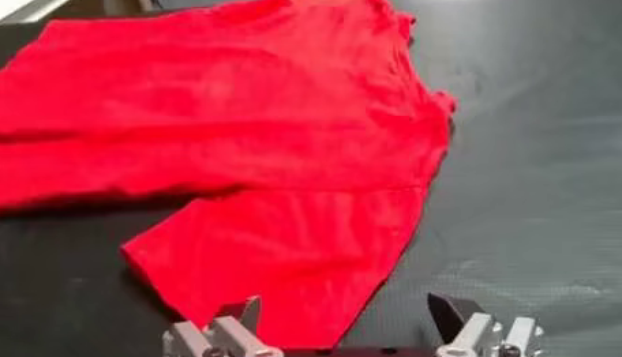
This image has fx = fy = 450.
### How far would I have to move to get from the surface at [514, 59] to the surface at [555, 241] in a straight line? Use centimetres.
23.3cm

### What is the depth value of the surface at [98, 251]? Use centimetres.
30.4cm

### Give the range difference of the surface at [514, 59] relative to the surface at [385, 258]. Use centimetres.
16.7cm

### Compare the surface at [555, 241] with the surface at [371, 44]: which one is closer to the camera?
the surface at [555, 241]

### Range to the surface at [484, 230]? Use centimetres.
26.9cm

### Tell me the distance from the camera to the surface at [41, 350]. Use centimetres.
24.8cm

